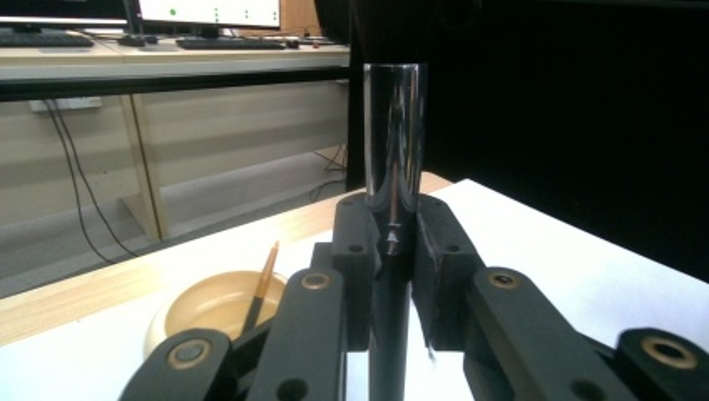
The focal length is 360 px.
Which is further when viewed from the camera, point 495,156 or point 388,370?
point 495,156

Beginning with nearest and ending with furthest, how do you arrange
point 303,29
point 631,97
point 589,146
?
point 631,97
point 589,146
point 303,29

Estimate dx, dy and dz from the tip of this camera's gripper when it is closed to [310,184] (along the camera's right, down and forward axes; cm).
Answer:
(-27.2, -10.2, 203.3)

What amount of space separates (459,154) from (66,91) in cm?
113.5

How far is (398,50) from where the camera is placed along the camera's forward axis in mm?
70

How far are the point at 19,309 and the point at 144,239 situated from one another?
1211 mm

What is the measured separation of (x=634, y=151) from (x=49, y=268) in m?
1.808

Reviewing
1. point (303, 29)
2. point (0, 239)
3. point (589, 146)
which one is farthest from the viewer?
point (303, 29)

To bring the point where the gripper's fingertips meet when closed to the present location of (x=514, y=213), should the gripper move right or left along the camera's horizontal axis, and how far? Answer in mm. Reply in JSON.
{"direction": "right", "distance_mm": 244}

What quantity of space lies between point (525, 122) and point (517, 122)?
0.027 m

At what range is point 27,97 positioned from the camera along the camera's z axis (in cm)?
76.3

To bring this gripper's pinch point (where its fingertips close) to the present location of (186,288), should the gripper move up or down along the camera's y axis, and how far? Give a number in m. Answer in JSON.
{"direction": "down", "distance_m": 0.050}

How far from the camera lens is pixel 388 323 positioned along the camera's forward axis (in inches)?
3.87

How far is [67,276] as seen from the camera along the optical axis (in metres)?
1.299

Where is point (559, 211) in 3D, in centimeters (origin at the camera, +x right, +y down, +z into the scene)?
(57.8, 3.0, 102.0)

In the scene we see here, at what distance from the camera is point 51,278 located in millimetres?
1276

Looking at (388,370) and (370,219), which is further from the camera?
(388,370)

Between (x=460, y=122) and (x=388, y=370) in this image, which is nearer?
(x=388, y=370)

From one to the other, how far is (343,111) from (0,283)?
5.043 feet

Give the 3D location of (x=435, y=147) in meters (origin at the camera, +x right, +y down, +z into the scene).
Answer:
(0.311, -0.204, 1.399)

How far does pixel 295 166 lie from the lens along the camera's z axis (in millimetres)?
2031

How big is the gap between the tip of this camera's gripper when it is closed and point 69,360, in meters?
0.321

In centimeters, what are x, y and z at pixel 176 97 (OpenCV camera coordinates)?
(-66.0, -38.1, 133.6)

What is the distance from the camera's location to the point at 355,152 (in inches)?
60.73

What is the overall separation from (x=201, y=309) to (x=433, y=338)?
213 millimetres

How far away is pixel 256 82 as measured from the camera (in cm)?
110.3

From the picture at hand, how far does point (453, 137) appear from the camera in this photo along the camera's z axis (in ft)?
4.265
